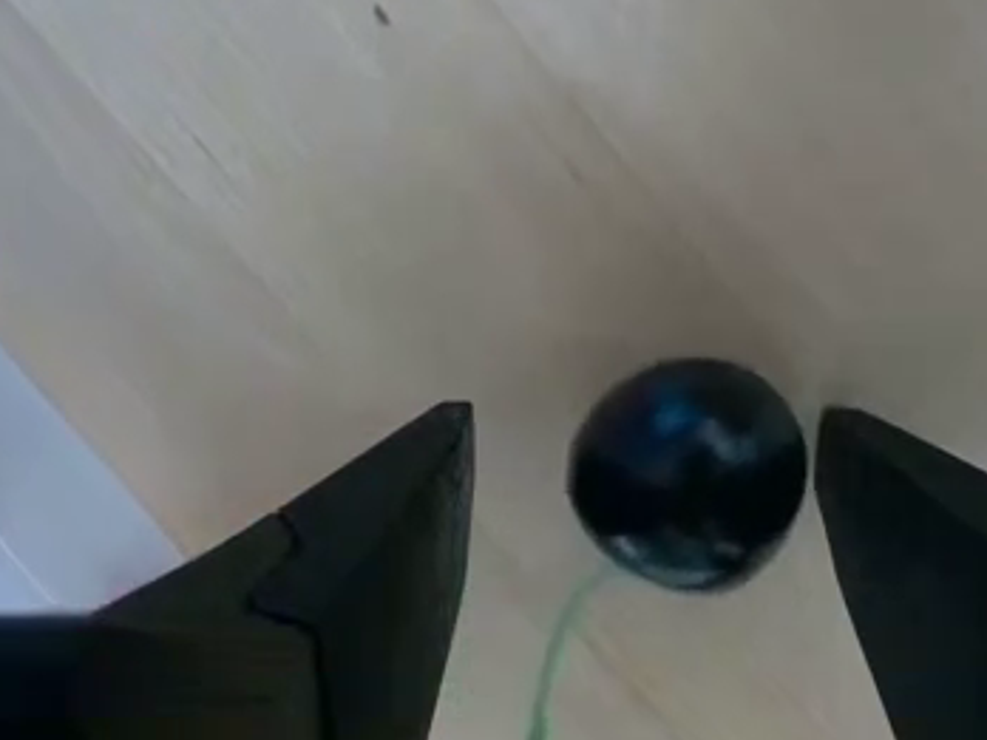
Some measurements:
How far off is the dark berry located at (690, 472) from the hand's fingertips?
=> ~2.1 centimeters
